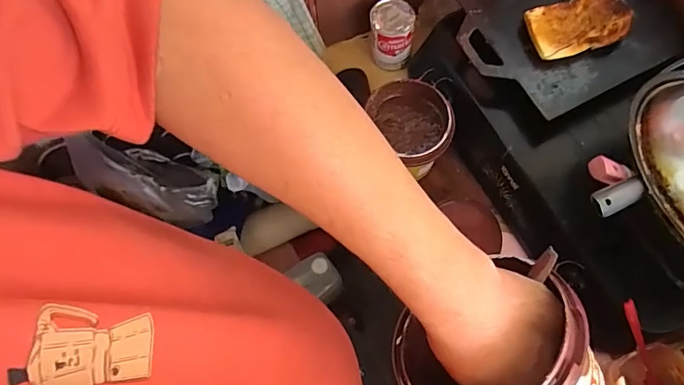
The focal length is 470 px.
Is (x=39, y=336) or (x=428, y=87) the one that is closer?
(x=39, y=336)

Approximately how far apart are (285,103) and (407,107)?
508 millimetres

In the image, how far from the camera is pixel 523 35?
70.9cm

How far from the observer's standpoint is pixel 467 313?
270mm

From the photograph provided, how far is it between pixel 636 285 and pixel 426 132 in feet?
1.221

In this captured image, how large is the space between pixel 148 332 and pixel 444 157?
2.014 feet

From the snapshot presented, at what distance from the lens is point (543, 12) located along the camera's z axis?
67.3cm

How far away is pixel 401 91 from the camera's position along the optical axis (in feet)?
2.313

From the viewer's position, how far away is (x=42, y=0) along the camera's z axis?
189 mm

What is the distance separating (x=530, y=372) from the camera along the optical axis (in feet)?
0.958

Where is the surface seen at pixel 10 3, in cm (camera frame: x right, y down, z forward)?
(-11.6, -6.7, 18.2)

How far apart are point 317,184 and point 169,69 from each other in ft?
0.285

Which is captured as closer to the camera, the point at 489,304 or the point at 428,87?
the point at 489,304

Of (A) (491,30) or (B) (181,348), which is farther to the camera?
(A) (491,30)

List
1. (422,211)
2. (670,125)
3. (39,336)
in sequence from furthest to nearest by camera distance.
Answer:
(670,125)
(422,211)
(39,336)

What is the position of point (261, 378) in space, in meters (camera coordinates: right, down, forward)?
(-0.045, 0.107, 0.274)

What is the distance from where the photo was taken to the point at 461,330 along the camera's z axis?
0.275 metres

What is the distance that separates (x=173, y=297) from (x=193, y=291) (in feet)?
0.051

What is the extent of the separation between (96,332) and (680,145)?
0.594m

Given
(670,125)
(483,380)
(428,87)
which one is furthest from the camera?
(428,87)

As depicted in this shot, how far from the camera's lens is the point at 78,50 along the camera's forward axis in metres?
0.205

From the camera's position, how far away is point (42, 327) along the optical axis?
0.185m

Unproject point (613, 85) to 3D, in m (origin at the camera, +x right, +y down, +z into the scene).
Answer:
(0.392, -0.154, 0.654)
